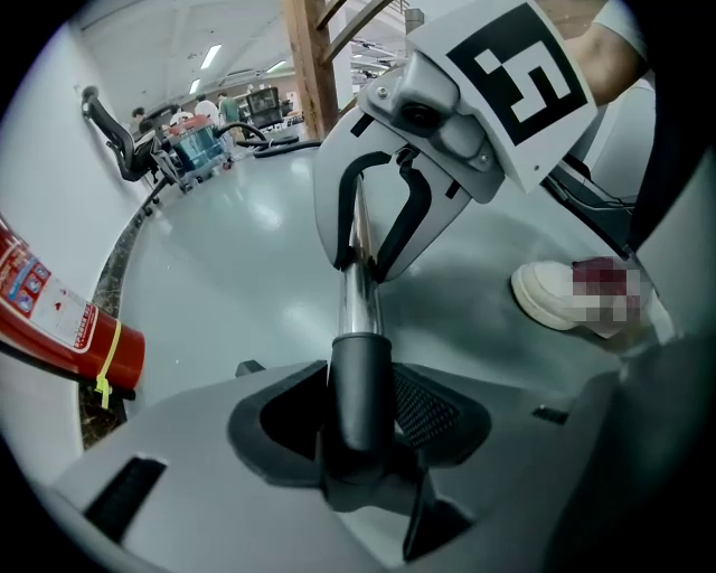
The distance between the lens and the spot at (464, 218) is 30.9 cm.
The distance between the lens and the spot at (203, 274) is 27.8 cm.
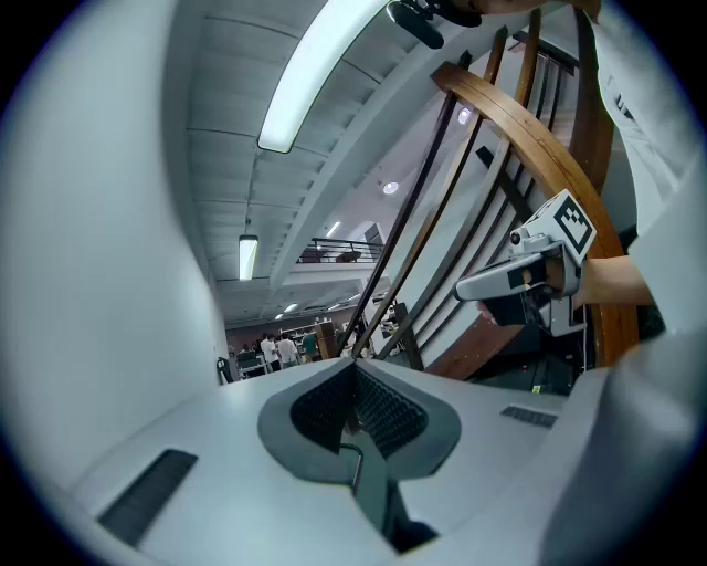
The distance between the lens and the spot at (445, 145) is 246.4 cm.
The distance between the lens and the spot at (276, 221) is 194.1 cm.
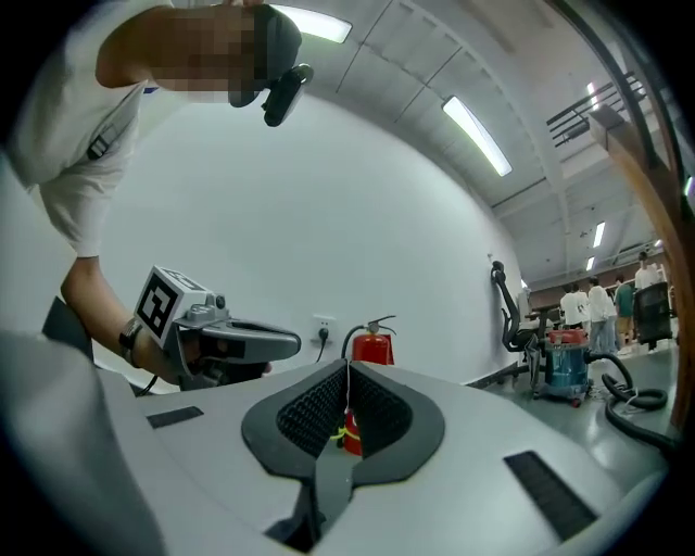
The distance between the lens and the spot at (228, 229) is 51.9 cm.
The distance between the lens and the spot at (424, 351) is 77.9 cm.
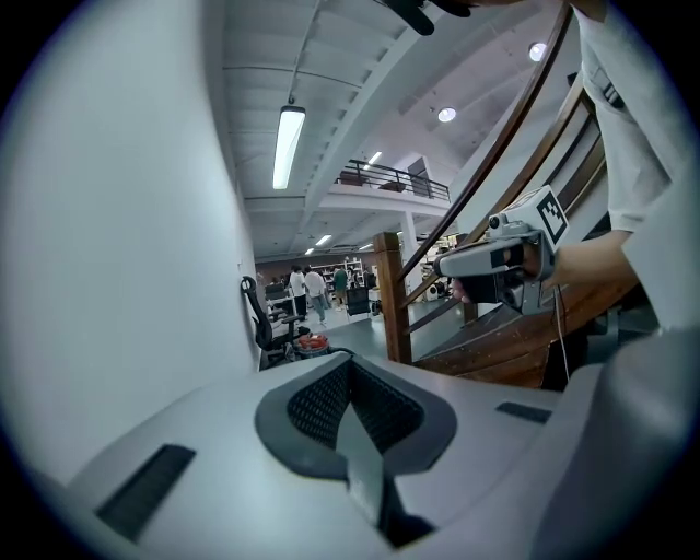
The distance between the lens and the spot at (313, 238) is 483.9 cm.
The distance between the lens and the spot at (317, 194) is 262.6 cm.
